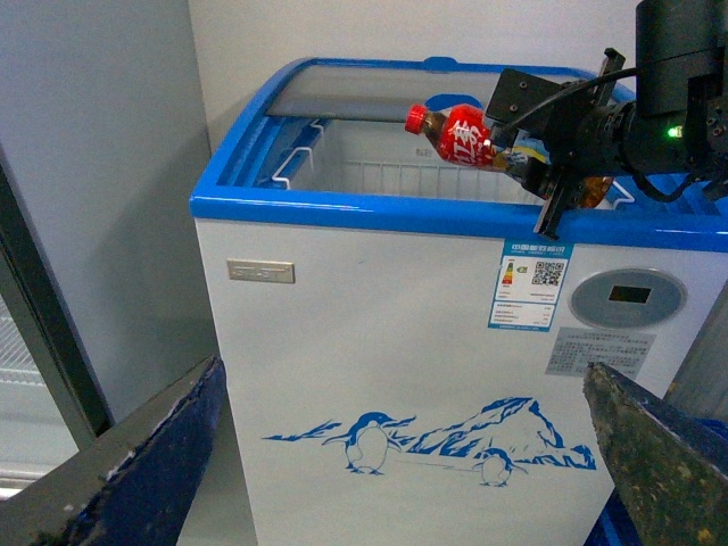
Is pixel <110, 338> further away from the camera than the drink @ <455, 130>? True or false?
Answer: true
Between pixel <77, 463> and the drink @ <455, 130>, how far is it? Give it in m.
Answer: 0.359m
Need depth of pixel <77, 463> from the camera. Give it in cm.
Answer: 6.6cm
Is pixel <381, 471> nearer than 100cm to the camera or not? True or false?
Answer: true
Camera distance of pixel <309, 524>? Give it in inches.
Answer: 27.8in
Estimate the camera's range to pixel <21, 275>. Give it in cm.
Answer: 51.8cm
